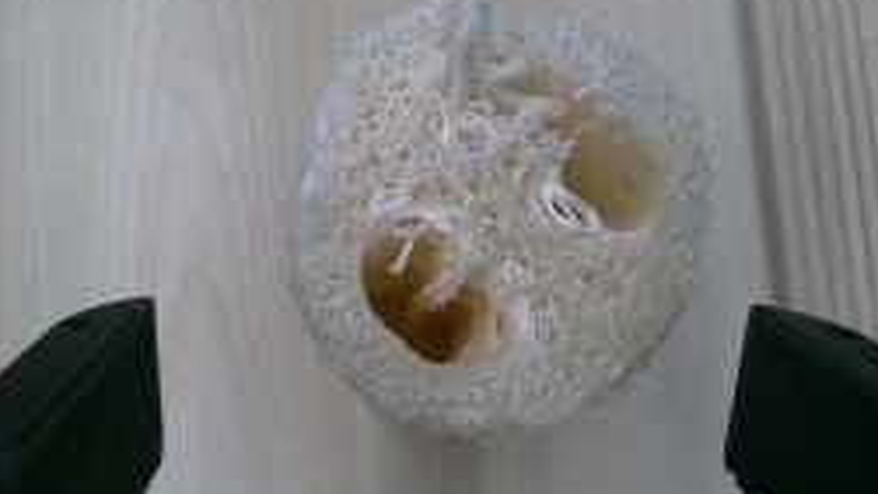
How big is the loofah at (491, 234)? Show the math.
Real span ≈ 5.8 cm
Edge pixels: (438, 428), (552, 16)
Span in pixels = sqrt((552 - 438)^2 + (428 - 16)^2) = 427 px
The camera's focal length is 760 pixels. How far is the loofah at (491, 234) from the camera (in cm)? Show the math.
Distance = focal length * real span / span in pixels = 760 * 5.8 / 427 = 10.3 cm
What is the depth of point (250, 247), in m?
0.186
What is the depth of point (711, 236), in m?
0.182
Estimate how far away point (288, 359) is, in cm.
18.2
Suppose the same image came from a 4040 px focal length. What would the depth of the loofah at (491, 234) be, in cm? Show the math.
Distance = focal length * real span / span in pixels = 4040 * 5.8 / 427 = 54.9 cm
